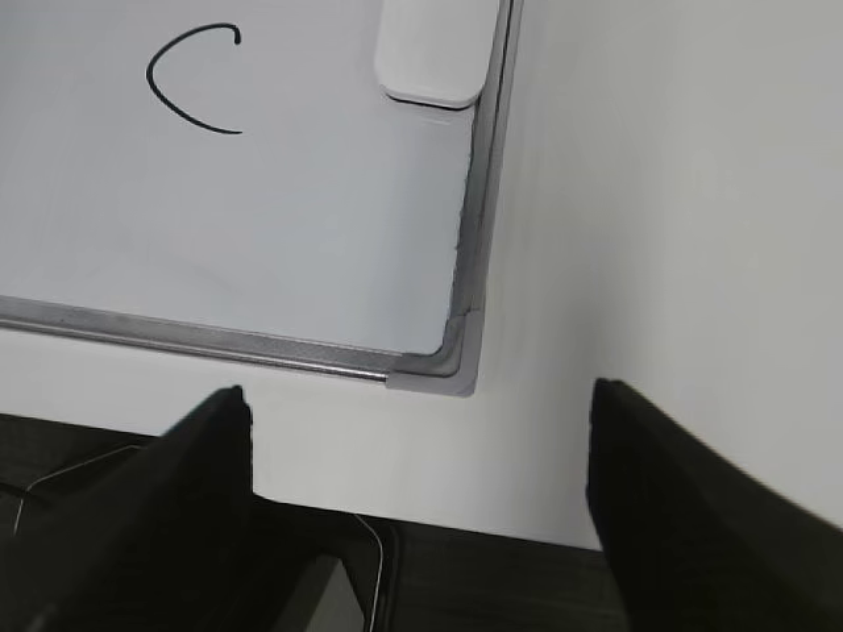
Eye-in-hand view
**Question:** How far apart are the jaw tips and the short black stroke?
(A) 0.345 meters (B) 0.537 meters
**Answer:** A

